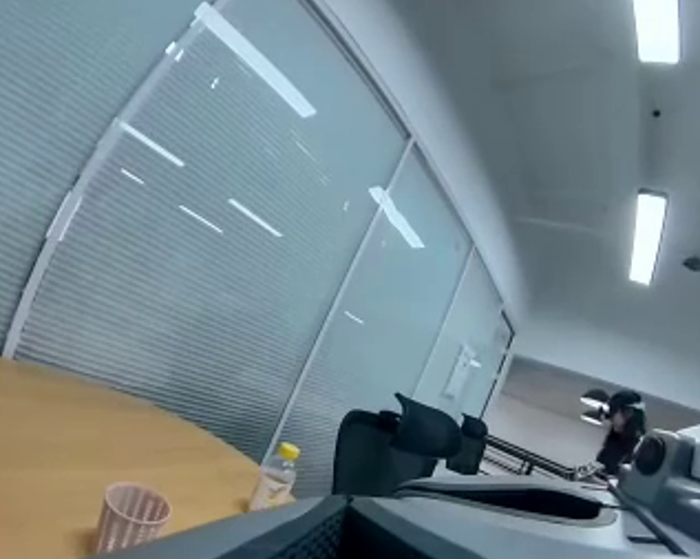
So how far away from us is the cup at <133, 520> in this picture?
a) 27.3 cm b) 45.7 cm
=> a)
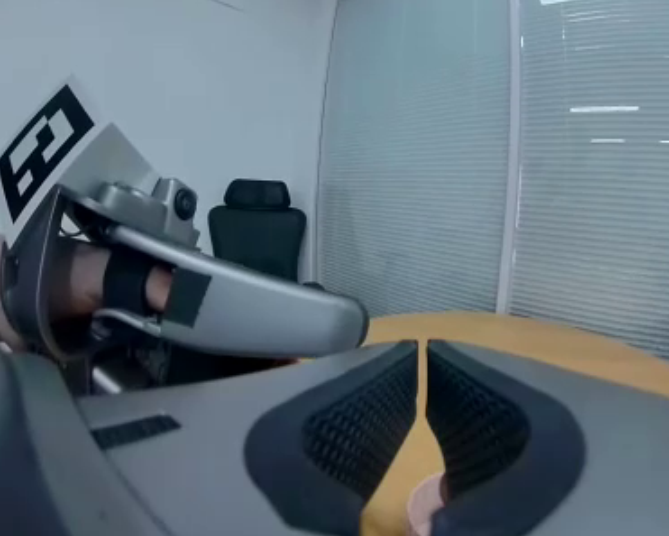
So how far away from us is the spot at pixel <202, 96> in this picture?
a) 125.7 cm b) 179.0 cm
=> a)
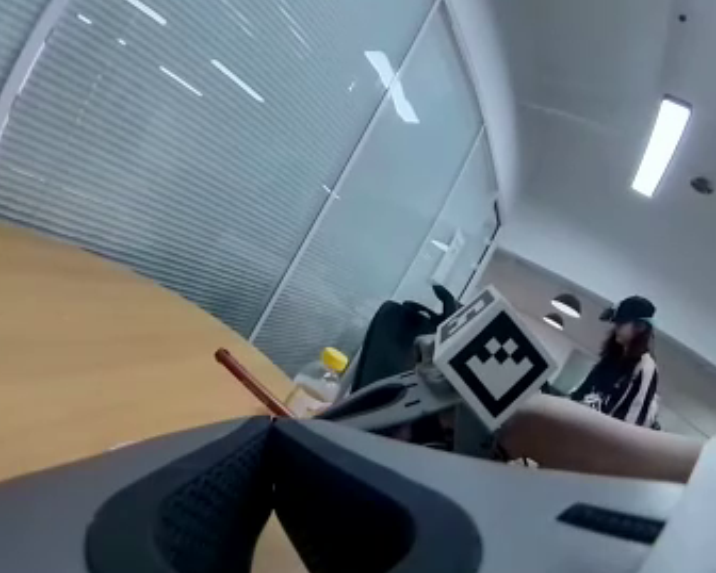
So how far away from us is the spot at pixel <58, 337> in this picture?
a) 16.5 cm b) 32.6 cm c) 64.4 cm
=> b)
